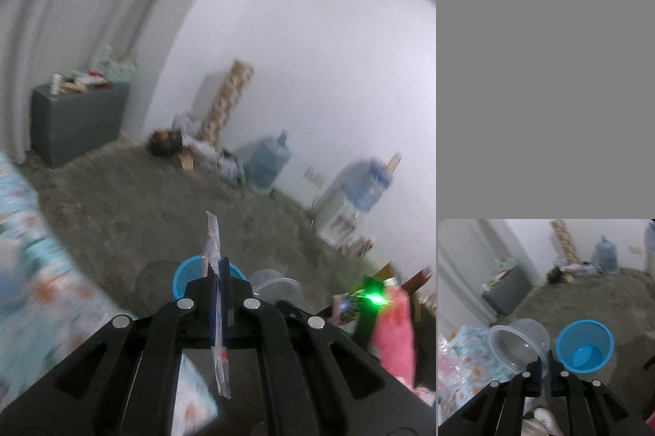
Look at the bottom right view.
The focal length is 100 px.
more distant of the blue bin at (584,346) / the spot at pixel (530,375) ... the blue bin at (584,346)
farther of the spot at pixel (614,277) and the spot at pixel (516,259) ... the spot at pixel (516,259)
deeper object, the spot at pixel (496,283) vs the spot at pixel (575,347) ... the spot at pixel (496,283)
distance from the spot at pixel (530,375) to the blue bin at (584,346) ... 56.6 cm
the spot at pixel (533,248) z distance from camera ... 108.3 cm
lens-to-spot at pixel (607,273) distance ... 97.6 cm
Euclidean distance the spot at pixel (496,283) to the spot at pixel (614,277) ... 139.5 cm
